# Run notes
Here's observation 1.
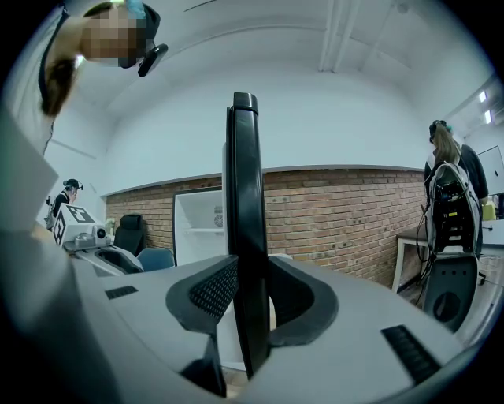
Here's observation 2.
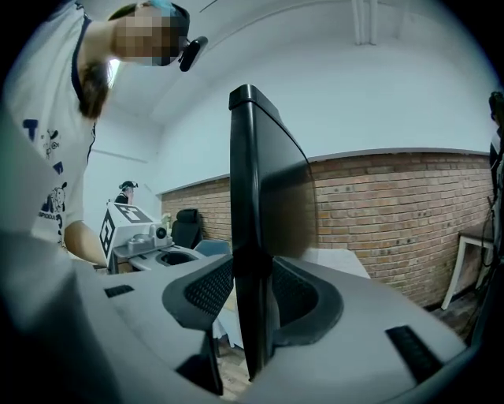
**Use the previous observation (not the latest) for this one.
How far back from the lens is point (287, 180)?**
About 97.3 centimetres.

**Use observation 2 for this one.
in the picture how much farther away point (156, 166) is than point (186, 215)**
About 87.5 centimetres.

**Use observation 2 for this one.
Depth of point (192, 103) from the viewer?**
About 165.7 centimetres.

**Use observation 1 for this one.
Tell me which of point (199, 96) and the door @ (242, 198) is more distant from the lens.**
Point (199, 96).

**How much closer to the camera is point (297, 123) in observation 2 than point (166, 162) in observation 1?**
22.1 centimetres.

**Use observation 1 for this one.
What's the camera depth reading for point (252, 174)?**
About 11.3 centimetres.

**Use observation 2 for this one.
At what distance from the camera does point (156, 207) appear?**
About 218.8 centimetres.

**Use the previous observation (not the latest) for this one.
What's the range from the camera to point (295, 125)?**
About 89.5 centimetres.

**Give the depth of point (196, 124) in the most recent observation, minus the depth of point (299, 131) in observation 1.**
60.8 centimetres.

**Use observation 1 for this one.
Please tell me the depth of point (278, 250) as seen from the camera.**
About 91.6 centimetres.

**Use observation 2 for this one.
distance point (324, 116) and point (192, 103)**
About 215.9 centimetres.

